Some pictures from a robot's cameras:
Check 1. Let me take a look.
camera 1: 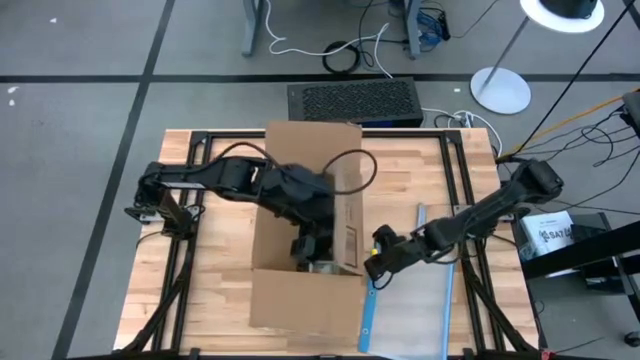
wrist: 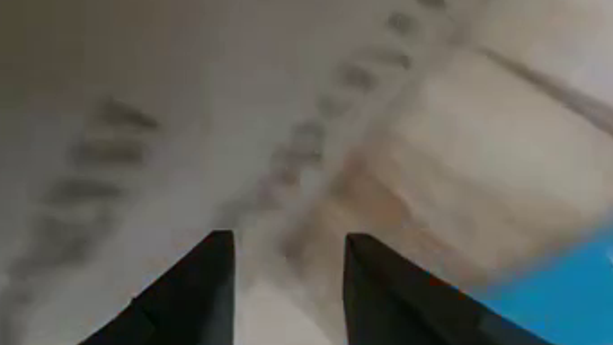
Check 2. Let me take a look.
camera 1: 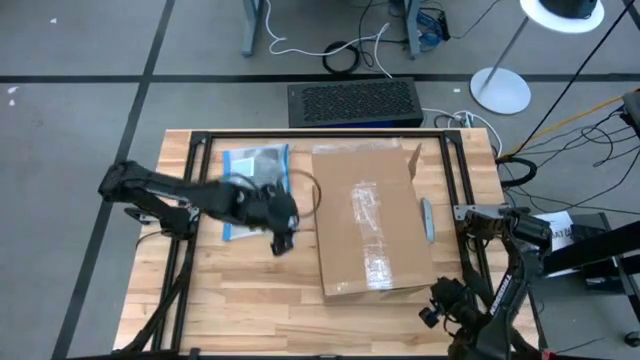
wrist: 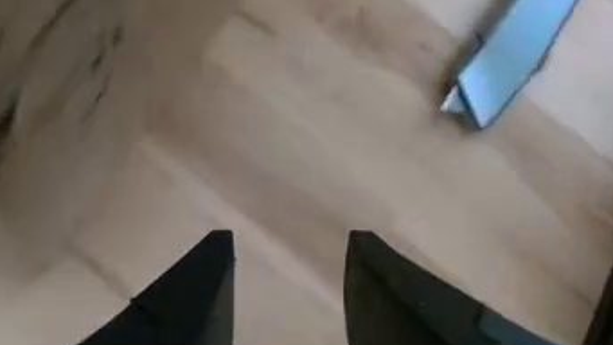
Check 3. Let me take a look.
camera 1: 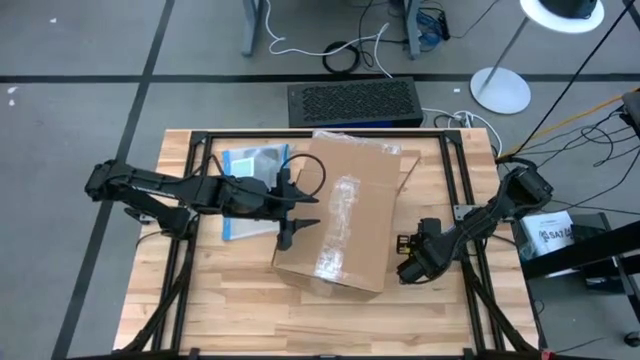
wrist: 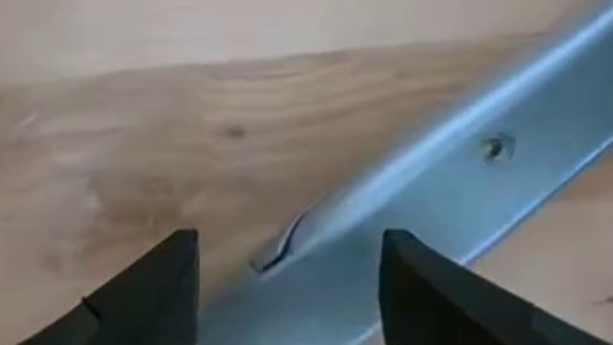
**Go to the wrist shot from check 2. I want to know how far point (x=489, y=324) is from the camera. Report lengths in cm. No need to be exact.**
~7 centimetres

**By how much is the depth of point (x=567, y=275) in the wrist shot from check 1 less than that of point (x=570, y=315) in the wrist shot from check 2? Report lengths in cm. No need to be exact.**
8 centimetres

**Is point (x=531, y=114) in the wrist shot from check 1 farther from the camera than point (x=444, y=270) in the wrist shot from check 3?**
Yes

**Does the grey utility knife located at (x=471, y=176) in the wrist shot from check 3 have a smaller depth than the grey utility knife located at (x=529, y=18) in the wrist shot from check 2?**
Yes

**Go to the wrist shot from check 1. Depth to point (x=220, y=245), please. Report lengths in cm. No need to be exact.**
~10 centimetres

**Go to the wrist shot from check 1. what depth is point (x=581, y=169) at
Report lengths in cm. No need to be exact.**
~17 centimetres

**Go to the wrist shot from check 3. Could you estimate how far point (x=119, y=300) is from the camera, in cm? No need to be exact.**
~7 centimetres

